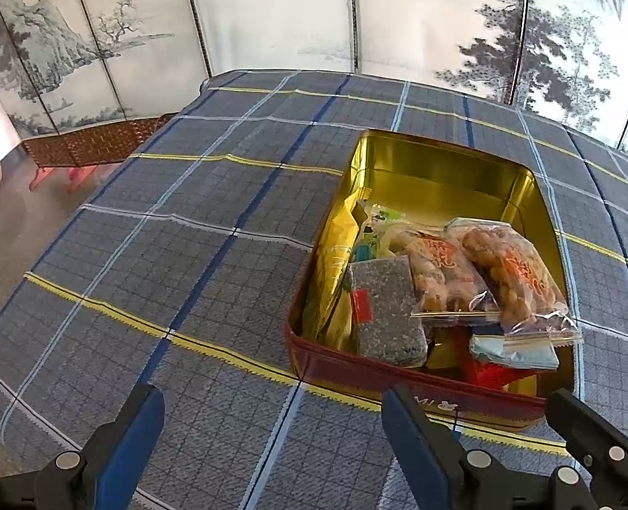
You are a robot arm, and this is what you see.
Operator: How far apart, point to point, are the point at (91, 262) and the point at (374, 392) in centimeters?
Robot: 27.7
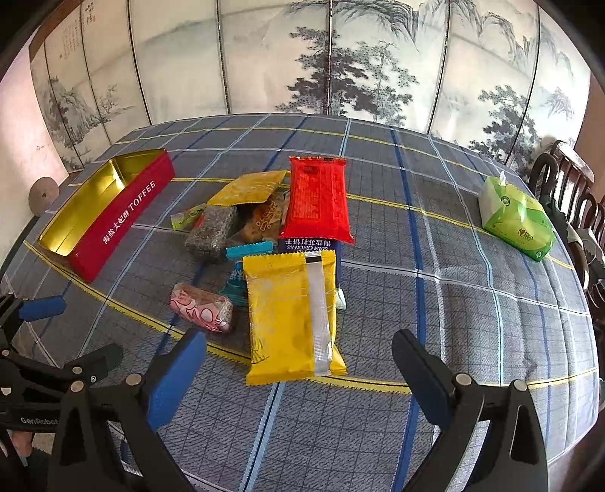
Operator: How far apart, point to point, are the point at (110, 175) and the point at (220, 149) in centimeters?
Robot: 23.9
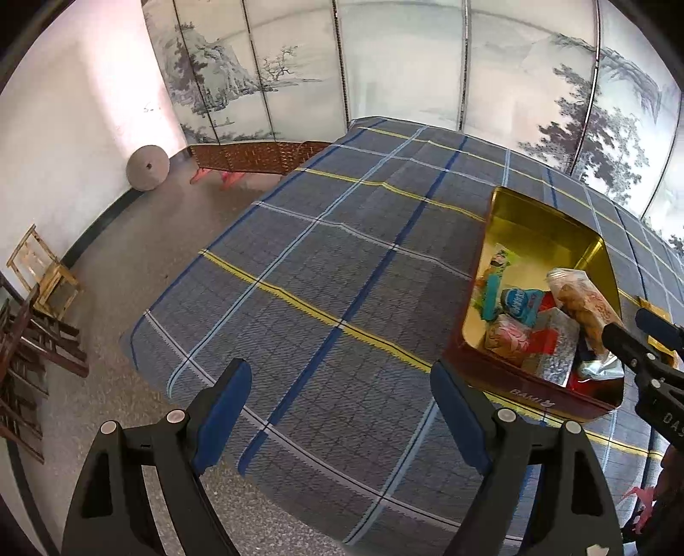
Operator: How far apart, point to point, are the point at (546, 176) and the point at (291, 510) in centimeters?
Robot: 64.6
